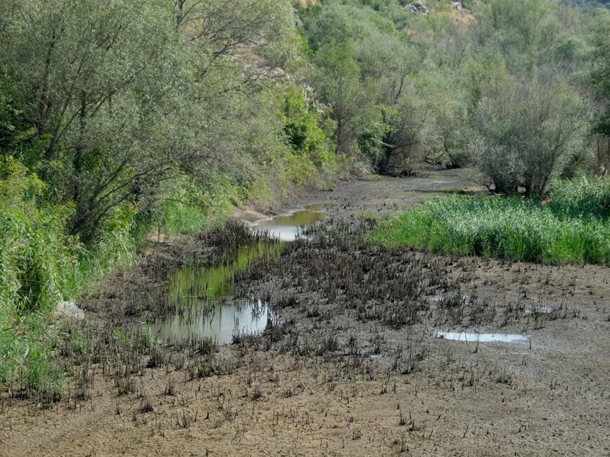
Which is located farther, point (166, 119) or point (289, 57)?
point (289, 57)

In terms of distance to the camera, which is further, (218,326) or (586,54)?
(586,54)

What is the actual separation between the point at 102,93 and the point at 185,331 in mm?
6193

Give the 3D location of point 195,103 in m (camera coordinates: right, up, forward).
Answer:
(-3.13, 3.58, 19.11)

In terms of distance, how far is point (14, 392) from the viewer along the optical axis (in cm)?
885

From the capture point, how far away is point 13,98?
1575cm

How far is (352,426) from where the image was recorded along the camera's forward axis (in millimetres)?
8114

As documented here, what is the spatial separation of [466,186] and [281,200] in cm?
1289

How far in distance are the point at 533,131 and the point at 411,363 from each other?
891 inches

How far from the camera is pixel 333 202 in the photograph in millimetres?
36023

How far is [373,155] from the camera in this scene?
52.5 m

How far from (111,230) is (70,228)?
4.82 ft

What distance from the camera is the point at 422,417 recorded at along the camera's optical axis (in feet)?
27.6

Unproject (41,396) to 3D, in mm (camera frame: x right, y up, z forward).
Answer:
(-3394, -2167, 8637)

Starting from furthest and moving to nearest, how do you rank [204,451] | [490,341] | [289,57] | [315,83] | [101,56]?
[315,83] > [289,57] > [101,56] > [490,341] > [204,451]

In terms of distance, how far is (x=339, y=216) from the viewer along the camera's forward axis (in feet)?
97.3

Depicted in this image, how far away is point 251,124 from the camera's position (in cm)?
2743

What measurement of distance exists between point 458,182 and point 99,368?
3859 centimetres

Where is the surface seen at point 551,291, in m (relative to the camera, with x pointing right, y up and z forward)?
(5.74, -1.46, 15.54)

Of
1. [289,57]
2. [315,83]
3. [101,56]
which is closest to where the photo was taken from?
[101,56]

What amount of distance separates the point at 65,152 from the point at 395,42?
44845 millimetres

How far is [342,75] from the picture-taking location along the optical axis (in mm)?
48641

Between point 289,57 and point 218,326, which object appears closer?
point 218,326
